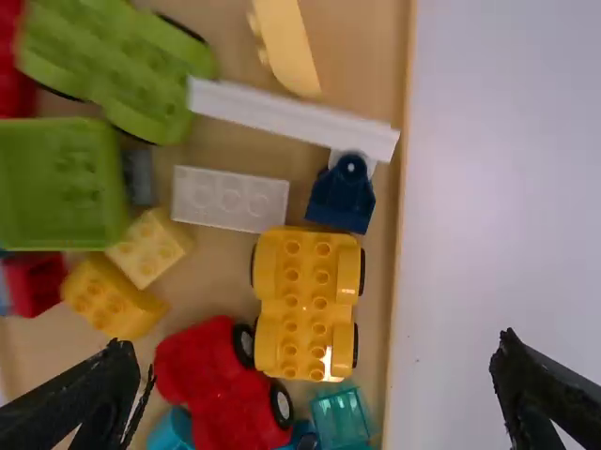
To crop this photo so the black wheel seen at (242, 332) stays in but the dark blue block seen at (343, 199) is cut off, which side should I trim from, right or left? -> Right
Suppose the small yellow block seen at (155, 243) moved straight down the image without any sideways drift. Would it end up in the left half of the frame? -> Yes
Suppose a calibration error shifted a marker from the dark blue block seen at (343, 199) to the black wheel. In which direction is the shift, right or left? -> Left
